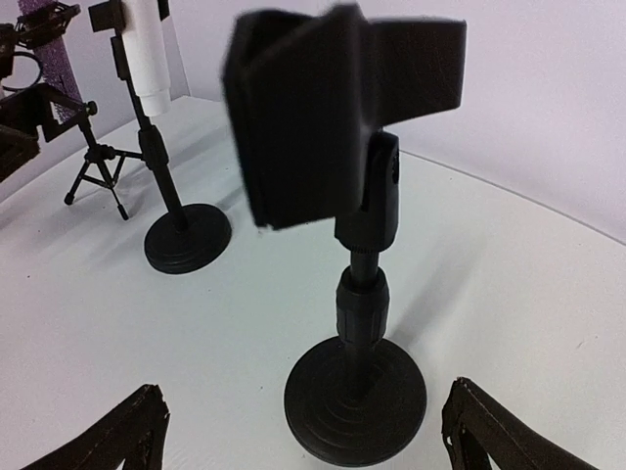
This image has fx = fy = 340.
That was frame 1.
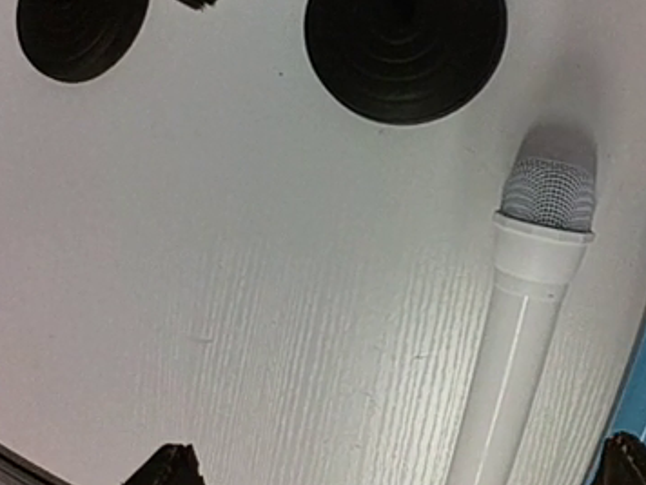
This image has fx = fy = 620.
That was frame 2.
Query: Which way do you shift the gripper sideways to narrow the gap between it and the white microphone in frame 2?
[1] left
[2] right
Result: 2
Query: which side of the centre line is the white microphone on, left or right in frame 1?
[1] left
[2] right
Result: 1
